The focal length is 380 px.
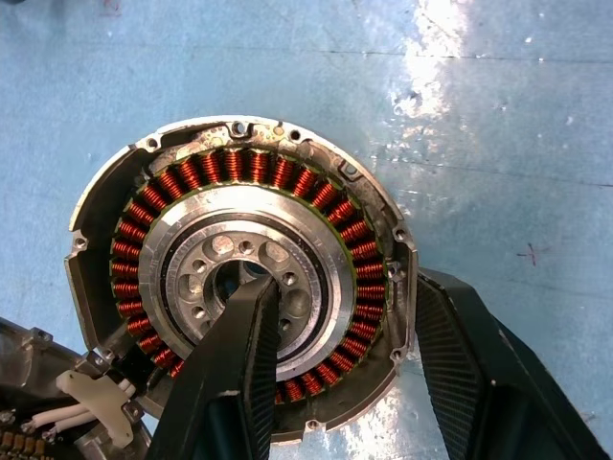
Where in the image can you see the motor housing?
[239, 278]

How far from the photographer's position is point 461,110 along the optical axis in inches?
4.57

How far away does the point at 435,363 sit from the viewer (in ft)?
0.289

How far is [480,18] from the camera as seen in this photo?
4.47 inches

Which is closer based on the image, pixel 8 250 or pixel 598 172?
pixel 598 172

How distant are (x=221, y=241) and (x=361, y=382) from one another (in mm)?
56

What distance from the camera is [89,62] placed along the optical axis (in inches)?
6.15

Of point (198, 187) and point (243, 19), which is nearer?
point (198, 187)

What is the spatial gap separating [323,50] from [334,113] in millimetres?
23

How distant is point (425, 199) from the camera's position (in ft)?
0.387

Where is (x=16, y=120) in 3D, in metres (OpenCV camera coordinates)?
(-0.129, -0.050, 0.165)

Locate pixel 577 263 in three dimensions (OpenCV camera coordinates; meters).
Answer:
(0.079, 0.009, 0.110)

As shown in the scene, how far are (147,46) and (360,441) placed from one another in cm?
16.6

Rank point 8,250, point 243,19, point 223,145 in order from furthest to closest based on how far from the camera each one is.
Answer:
point 8,250, point 243,19, point 223,145

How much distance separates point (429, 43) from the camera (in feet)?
0.388

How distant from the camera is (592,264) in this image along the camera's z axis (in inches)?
4.27

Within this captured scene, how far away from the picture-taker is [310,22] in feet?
0.421

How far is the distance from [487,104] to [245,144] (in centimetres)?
7.4
